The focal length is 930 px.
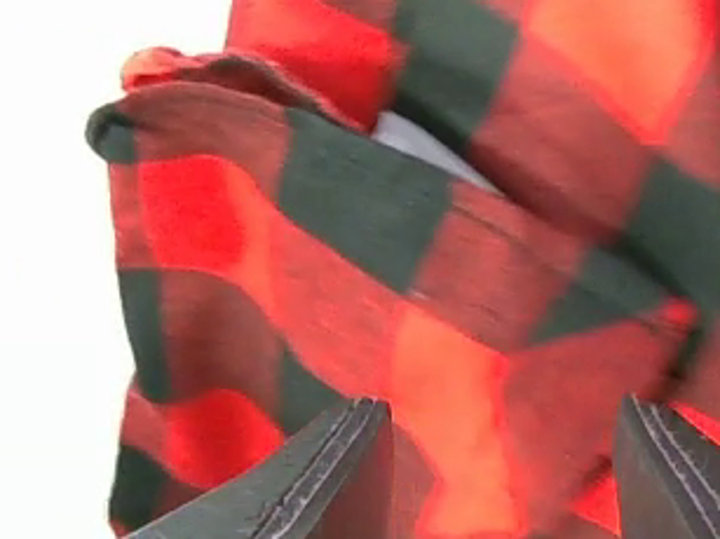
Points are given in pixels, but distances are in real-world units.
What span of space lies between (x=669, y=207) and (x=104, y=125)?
13.9 cm

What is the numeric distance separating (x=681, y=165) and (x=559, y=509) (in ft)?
0.281

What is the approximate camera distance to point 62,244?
320mm

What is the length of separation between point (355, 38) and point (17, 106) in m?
0.137

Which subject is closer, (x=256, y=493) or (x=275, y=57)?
(x=256, y=493)

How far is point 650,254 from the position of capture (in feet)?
0.612

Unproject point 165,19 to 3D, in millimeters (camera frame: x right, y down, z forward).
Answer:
(-51, -67, 259)

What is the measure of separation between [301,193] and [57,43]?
0.114 m

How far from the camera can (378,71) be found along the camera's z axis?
220 millimetres

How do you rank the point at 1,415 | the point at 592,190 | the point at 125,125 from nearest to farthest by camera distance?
the point at 592,190
the point at 125,125
the point at 1,415

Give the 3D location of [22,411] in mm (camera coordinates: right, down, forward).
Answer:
(-127, 54, 373)

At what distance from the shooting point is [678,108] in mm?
172

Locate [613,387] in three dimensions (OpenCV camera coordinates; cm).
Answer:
(5.4, 2.5, 19.3)

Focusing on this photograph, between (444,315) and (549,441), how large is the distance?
3.7 cm

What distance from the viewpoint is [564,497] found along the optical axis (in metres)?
0.207

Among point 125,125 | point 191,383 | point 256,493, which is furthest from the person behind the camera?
point 191,383

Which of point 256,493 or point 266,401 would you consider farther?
point 266,401

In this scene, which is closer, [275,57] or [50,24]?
[275,57]

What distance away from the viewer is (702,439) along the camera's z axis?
0.112 meters

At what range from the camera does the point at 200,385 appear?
0.275 meters

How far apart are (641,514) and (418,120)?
0.117 m

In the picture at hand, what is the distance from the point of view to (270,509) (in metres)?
0.096

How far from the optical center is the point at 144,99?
0.229m
